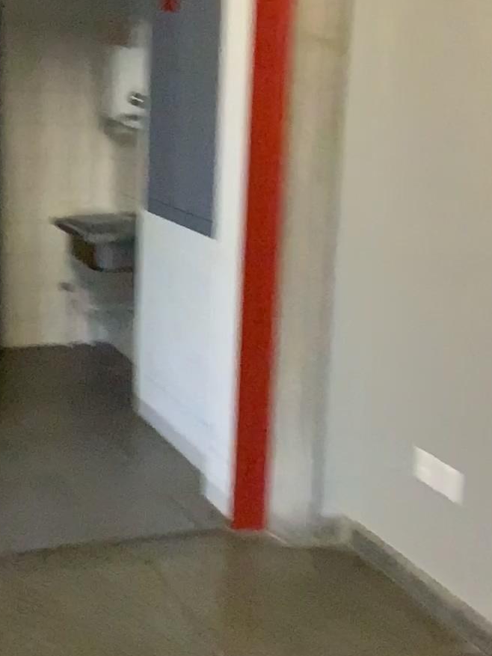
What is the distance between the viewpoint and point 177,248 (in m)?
4.22

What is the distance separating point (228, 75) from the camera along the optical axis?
3563 mm

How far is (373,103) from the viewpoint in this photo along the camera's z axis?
3.30 m

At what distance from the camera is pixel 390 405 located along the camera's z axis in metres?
3.38

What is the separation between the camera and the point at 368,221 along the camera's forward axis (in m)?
3.38

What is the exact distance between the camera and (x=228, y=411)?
3607 mm

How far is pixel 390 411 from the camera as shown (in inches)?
133

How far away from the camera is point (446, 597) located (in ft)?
10.3

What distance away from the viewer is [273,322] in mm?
3433
